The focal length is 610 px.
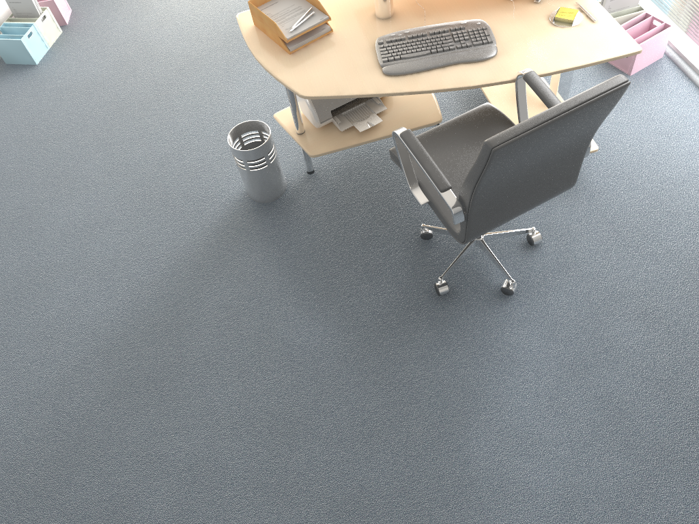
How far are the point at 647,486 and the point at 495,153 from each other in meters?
1.31

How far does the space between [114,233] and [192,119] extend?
34.4 inches

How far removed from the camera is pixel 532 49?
239 centimetres

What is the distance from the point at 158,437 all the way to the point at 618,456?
1.74m

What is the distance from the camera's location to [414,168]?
2350 millimetres

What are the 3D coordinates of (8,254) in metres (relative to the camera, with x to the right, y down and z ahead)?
(-1.74, -0.04, 3.10)

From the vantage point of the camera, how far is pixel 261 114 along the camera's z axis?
137 inches

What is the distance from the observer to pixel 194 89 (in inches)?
146

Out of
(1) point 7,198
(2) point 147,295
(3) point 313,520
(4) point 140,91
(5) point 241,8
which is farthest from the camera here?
(5) point 241,8

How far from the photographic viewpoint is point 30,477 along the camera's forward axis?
2.39m

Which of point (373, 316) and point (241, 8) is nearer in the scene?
point (373, 316)

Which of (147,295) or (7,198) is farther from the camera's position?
(7,198)

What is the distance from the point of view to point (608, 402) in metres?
2.28

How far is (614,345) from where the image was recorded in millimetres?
2406

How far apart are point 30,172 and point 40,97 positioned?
0.68 metres

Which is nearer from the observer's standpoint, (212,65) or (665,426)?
(665,426)

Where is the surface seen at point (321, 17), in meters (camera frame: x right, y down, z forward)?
(-0.12, -1.04, 2.57)

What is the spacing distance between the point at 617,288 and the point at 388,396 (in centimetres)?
107

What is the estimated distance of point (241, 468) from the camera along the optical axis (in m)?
2.30

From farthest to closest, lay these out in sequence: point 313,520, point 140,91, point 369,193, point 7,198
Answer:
point 140,91 > point 7,198 > point 369,193 > point 313,520

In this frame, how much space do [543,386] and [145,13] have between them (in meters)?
3.69

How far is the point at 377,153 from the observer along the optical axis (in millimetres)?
3192

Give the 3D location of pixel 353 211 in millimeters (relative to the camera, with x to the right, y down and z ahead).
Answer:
(18, -250, 2979)
